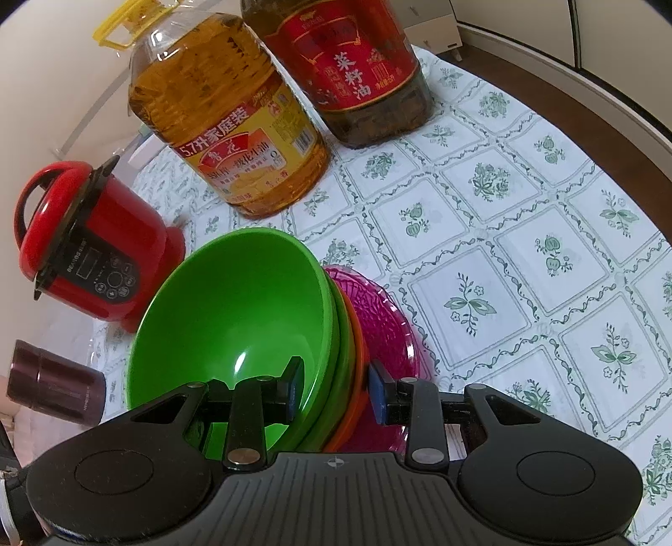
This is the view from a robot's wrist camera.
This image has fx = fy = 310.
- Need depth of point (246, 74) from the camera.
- 269 millimetres.
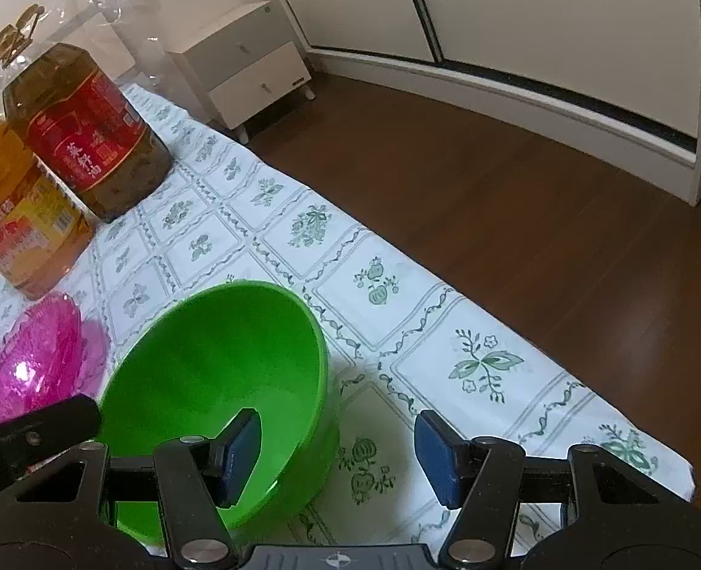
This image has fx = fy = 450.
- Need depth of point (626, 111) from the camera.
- 909 millimetres.
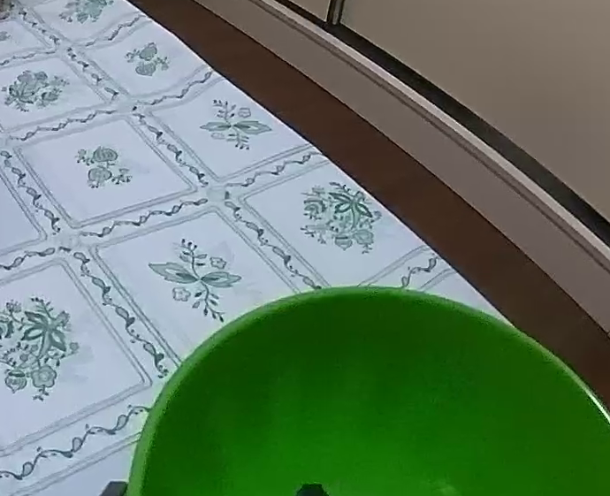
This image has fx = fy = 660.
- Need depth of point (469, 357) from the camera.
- 205 millimetres.
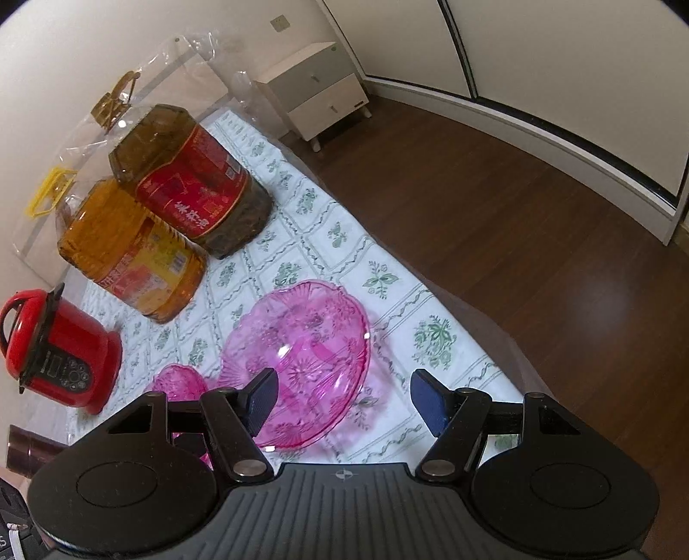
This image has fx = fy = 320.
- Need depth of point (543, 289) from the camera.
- 756 millimetres.
